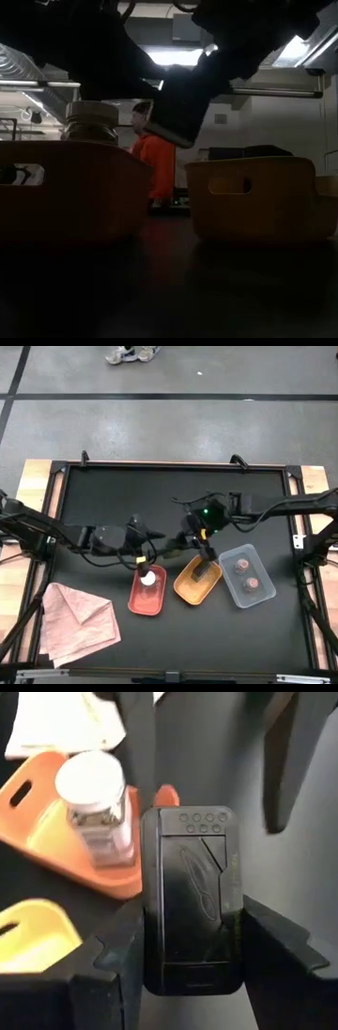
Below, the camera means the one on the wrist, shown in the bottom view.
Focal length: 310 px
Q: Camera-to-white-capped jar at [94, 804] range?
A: About 212 millimeters.
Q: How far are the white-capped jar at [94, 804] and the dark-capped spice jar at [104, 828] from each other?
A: That's roughly 30 millimeters.
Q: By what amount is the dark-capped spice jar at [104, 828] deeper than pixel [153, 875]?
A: Depth difference is 143 millimeters.
